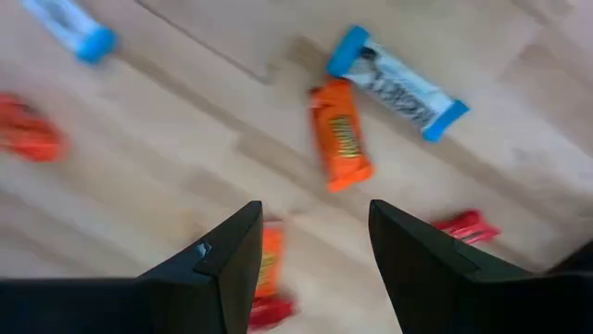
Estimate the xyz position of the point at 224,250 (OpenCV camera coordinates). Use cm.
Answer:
(-1.6, 1.9, 6.8)

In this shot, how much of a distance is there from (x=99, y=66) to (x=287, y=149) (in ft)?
0.518

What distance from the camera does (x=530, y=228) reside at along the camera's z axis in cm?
23.8

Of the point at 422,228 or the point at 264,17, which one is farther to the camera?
the point at 264,17

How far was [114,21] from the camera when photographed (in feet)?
0.706

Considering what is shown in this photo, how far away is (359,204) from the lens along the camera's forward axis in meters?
0.249

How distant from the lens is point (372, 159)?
0.761 feet

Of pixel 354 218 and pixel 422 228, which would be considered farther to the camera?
pixel 354 218

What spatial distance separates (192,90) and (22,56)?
0.452 ft

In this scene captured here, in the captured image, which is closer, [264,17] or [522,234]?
[264,17]

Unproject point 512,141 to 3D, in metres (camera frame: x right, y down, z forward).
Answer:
(0.156, -0.018, 0.214)

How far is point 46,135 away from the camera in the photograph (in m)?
0.244

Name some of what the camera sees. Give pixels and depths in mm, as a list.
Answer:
- orange bar (342, 134): 210 mm
- blue-and-white bar (398, 83): 199 mm

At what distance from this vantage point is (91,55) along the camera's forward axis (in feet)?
0.717

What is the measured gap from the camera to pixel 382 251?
0.314ft

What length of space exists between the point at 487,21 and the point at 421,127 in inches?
2.96

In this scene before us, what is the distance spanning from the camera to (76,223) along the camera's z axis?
0.969ft

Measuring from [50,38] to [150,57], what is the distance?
0.261 ft
